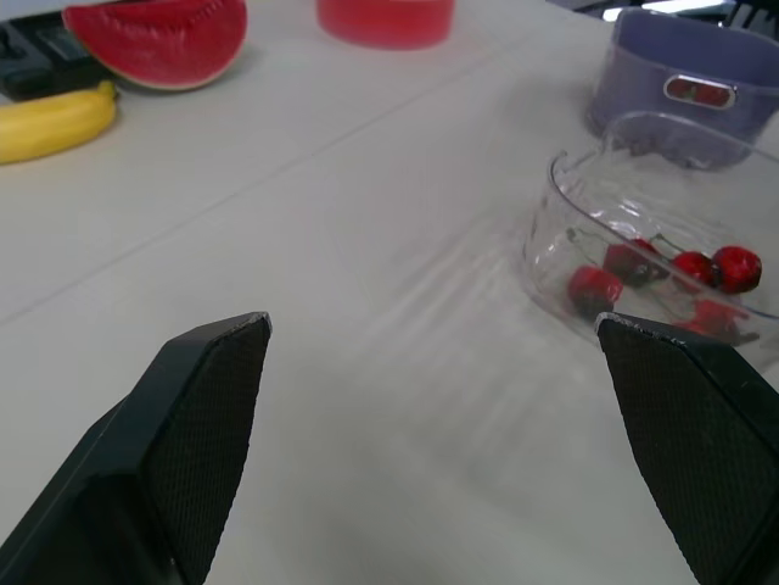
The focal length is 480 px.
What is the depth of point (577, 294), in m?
0.303
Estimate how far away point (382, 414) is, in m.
0.234
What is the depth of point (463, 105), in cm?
48.9
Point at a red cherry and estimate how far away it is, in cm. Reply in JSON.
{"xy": [739, 265], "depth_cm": 30.9}
